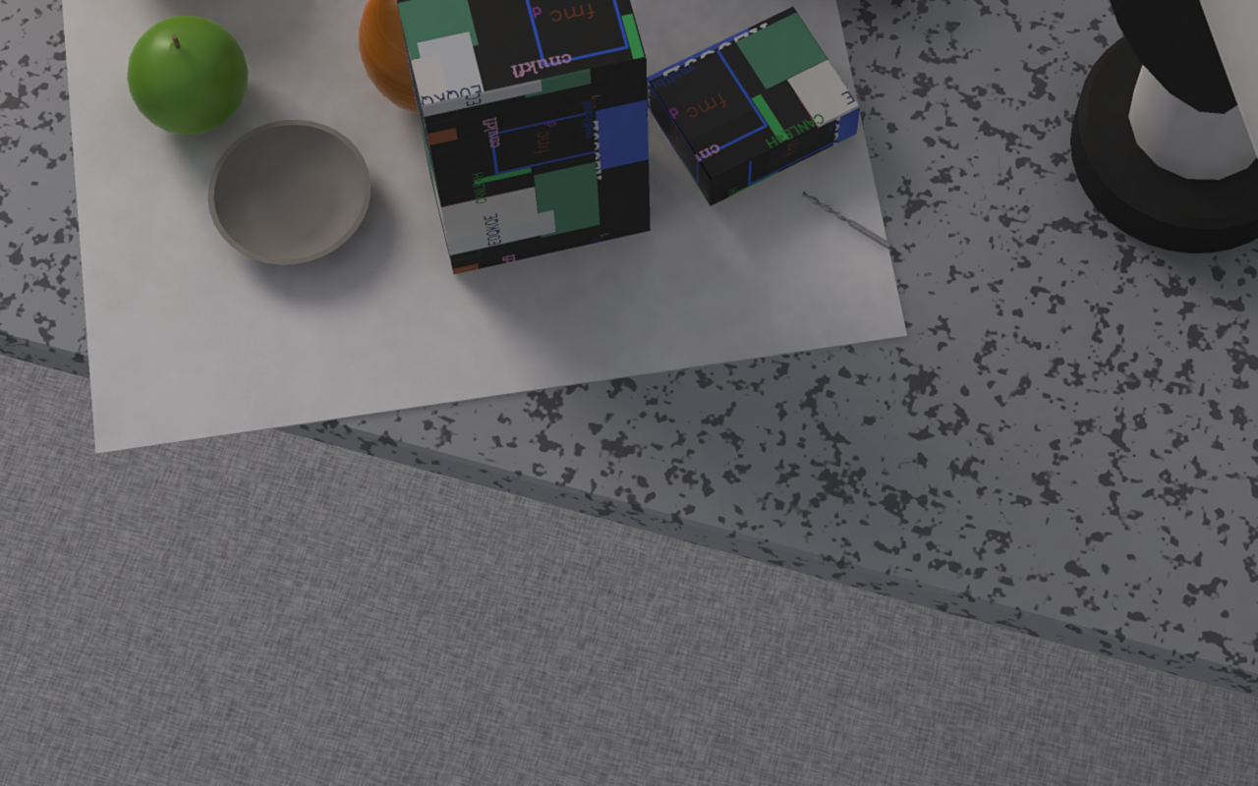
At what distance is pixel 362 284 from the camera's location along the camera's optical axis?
1.291 metres

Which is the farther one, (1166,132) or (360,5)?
(360,5)

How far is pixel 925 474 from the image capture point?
124.7 centimetres

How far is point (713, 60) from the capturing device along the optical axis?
4.279ft

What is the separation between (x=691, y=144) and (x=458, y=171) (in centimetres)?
14.4

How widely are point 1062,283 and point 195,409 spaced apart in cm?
43.5

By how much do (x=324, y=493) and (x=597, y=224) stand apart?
92.6 cm

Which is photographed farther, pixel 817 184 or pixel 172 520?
pixel 172 520

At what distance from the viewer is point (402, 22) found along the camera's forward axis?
1152 mm

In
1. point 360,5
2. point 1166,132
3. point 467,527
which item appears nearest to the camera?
point 1166,132

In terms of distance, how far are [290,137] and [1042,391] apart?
40.0 centimetres

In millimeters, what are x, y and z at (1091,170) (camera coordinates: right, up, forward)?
(230, 111, 1280)

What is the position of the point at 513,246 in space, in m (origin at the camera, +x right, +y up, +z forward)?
(-0.057, 0.073, 1.278)

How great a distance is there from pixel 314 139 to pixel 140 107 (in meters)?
0.088

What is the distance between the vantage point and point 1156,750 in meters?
2.059

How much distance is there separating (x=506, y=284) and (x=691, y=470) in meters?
0.135

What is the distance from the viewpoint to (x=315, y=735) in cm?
207.6

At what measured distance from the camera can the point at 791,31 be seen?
131.0cm

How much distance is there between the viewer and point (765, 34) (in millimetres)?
1310

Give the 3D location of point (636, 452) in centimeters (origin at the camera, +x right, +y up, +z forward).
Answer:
(0.4, -2.9, 125.4)

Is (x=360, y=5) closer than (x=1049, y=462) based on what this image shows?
No

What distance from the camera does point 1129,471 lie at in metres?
1.246

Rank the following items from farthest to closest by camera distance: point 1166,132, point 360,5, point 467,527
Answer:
point 467,527 > point 360,5 > point 1166,132
